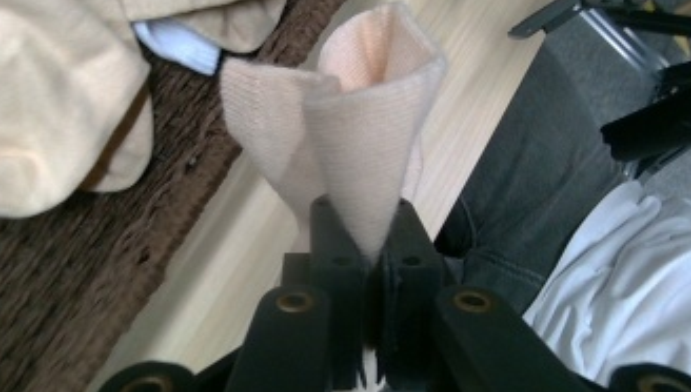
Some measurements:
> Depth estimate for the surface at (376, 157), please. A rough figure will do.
9 centimeters
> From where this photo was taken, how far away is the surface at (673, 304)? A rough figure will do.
38 centimeters
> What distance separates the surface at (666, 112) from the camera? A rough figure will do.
52 centimeters
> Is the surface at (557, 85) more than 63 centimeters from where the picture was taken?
nope
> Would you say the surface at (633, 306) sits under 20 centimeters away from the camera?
nope
